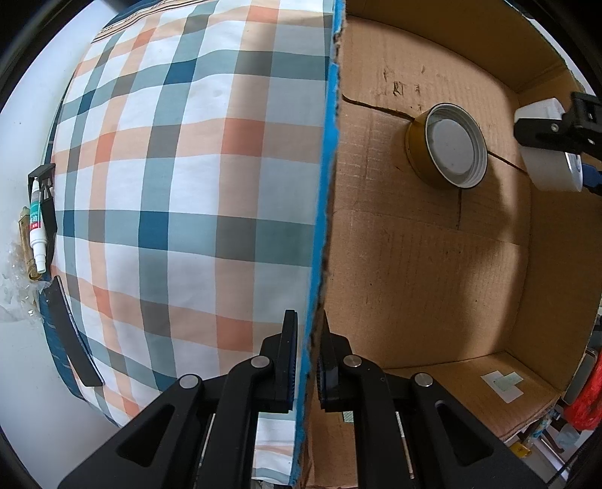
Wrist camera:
Input: What's the distance between the point at (225, 169) and the point at (344, 169)? Answer in cm. Tell me briefly.
Output: Best guess: 8.4 cm.
Input: Depth estimate for the point at (203, 195), please. Answer in cm. Answer in a sentence.
Output: The point at (203, 195) sits about 15.3 cm away.
Input: What depth would a depth sensor at the camera report for the plaid bedspread at (169, 187)? Answer in cm. Tell me briefly.
Output: 15.1 cm from the camera.
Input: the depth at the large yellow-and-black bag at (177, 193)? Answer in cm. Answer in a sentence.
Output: This image doesn't seem to have a large yellow-and-black bag in it.
